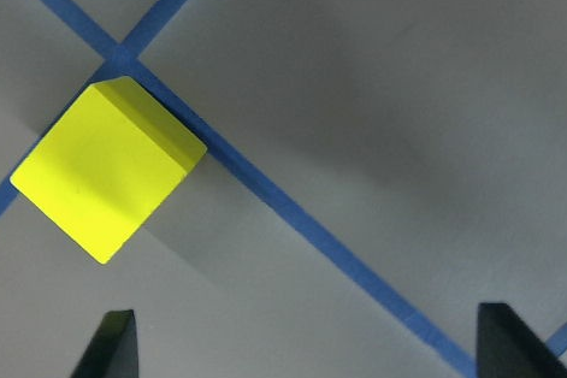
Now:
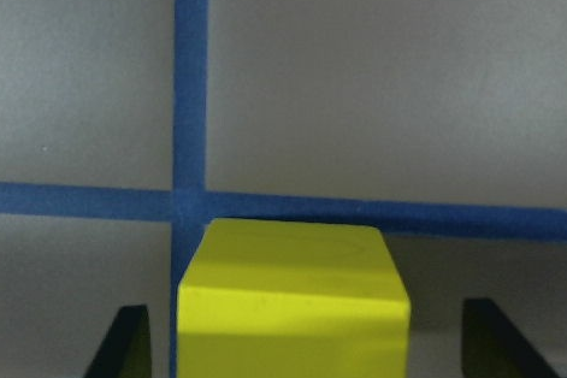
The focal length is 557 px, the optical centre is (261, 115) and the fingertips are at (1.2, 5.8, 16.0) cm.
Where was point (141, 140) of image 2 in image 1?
[125, 5]
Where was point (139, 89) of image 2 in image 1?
out of view
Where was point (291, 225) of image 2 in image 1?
[165, 111]
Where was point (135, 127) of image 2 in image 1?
out of view
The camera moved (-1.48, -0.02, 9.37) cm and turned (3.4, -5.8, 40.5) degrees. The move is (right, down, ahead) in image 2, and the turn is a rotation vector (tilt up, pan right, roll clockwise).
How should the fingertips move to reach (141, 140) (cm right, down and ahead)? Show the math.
Match in image 1: (125, 5)
Lens distortion: small, but there's too little parallax to triangulate reliably
Depth ~ 16.9 cm
Right of the camera = (x - centre x) * depth / focal length = (141 - 261) * 16.9 / 557 = -3.6 cm
Down from the camera = (y - centre y) * depth / focal length = (140 - 115) * 16.9 / 557 = 0.8 cm
Offset = (right, down, depth) - fingertips = (-3.6, 0.8, 16.9) - (1.2, 5.8, 16.0) = (-4.8, -5.0, 0.9) cm
Would the fingertips close on that exact spot? no
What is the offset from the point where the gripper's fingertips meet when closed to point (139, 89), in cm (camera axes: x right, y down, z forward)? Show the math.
Match in image 1: out of view, so can't triangulate
Depth ~ 16.7 cm
Right of the camera = (x - centre x) * depth / focal length = (139 - 261) * 16.7 / 557 = -3.7 cm
Down from the camera = (y - centre y) * depth / focal length = (89 - 115) * 16.7 / 557 = -0.8 cm
Offset = (right, down, depth) - fingertips = (-3.7, -0.8, 16.7) - (1.2, 5.8, 16.0) = (-4.9, -6.6, 0.7) cm
Would the fingertips close on that exact spot? no
